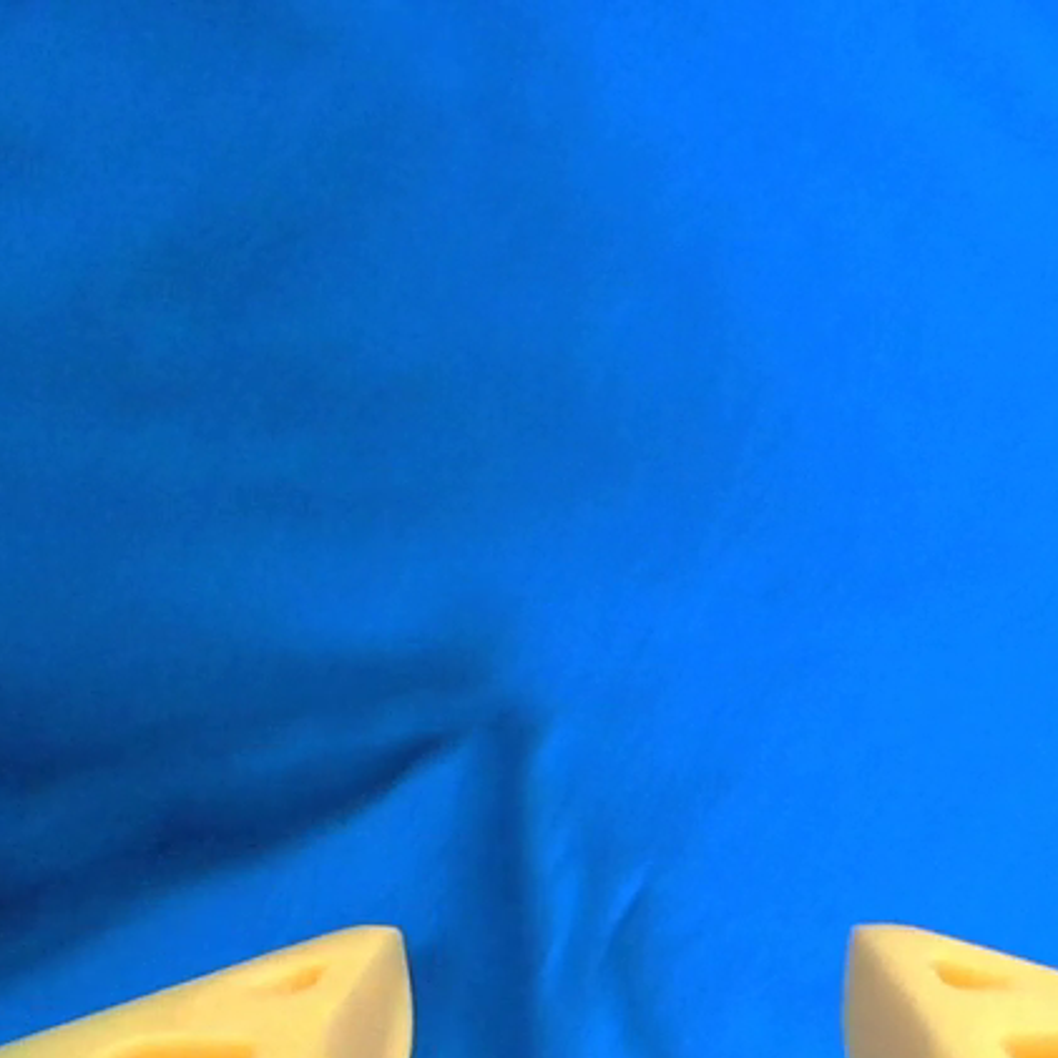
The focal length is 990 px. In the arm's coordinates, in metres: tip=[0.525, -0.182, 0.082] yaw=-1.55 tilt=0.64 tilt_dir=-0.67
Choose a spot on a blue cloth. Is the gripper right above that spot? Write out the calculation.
Blue cloth: at (624, 501)
Where the gripper would land: (468, 862)
Offset right in the image ≈ 0.023 m
Offset up in the image ≈ 0.053 m
Image right, in the arm's axes = (cos(yaw), sin(yaw)) = (cos(-1.55), sin(-1.55)) = (0.021, -1.000)
Image up, in the arm's axes = (-sin(yaw), cos(yaw)) = (1.000, 0.021)
Move = offset right × image right + offset up × image up = 0.023 × (0.021, -1.000) + 0.053 × (1.000, 0.021) = (0.053, -0.022) m
Goal = tip + move = (0.525, -0.182) + (0.053, -0.022) = (0.578, -0.204) m
Length of the move = √(0.053² + (-0.022)²) = 0.057 m
Lined up (within 0.02 m)? 0.057 ≥ 0.02, so no
